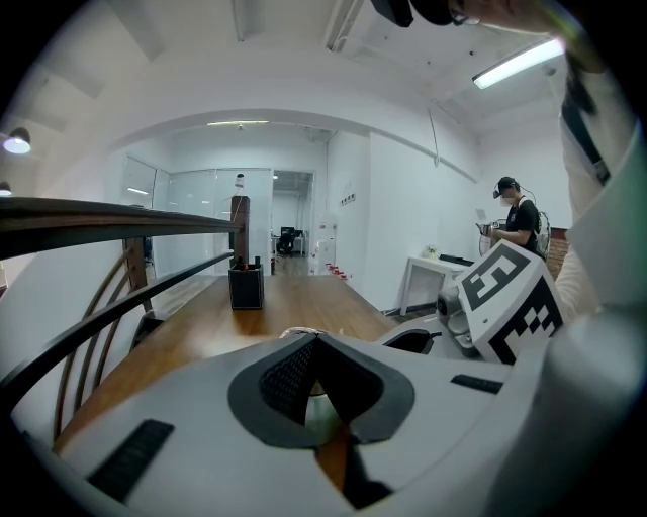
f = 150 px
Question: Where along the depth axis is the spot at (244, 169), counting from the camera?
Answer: 286.1cm

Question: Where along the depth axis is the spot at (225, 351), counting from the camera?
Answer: 24.0cm

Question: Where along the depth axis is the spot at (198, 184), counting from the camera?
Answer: 264.7cm

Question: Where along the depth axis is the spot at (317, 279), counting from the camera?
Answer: 75.4cm

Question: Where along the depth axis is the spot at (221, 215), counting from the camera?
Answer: 292.0cm

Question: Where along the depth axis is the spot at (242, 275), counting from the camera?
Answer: 38.8cm

